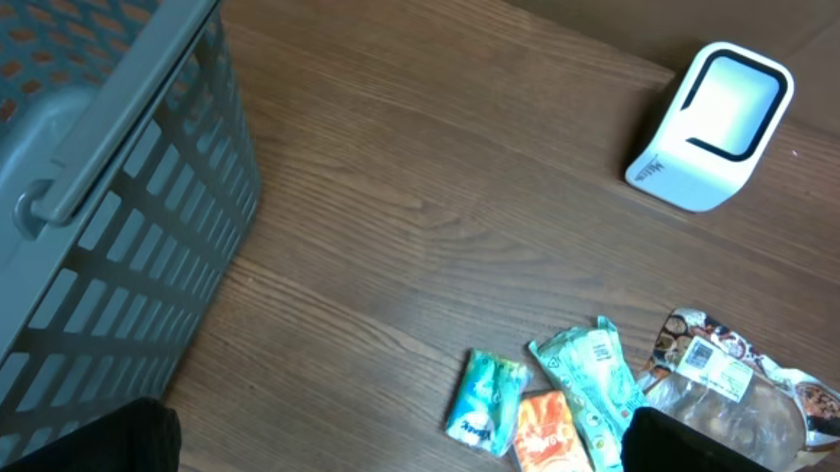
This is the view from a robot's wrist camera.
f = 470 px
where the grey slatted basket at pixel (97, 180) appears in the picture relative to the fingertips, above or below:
above
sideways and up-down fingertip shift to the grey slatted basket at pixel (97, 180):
left by 103 millimeters / up by 27 millimeters
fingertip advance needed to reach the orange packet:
199 millimeters
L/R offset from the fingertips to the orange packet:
right by 124 millimeters
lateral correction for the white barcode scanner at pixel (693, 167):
right by 261 millimeters
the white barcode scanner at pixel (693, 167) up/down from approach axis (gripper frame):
down by 33 millimeters
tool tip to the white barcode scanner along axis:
336 millimeters
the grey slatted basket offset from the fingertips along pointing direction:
87 millimeters
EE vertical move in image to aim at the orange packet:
down
